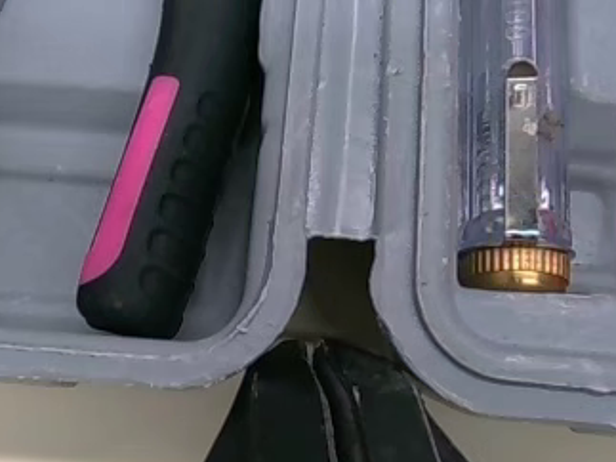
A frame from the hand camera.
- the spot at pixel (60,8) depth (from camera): 10.5 centimeters
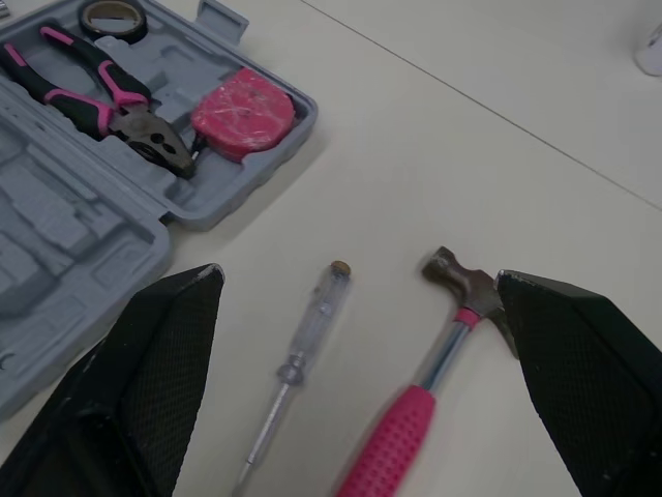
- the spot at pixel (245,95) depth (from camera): 26.1 centimeters
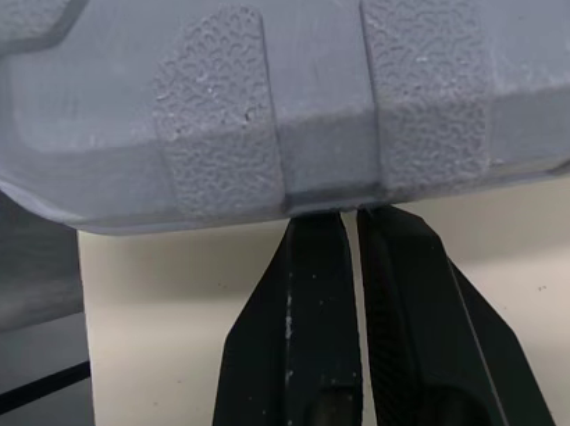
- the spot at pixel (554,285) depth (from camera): 9.9 centimeters
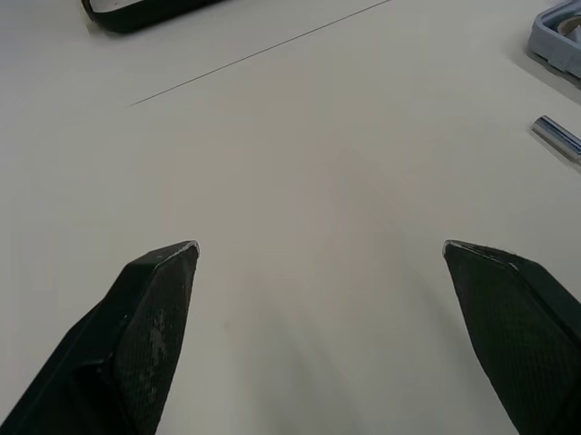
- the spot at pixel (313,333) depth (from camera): 15.9 centimeters
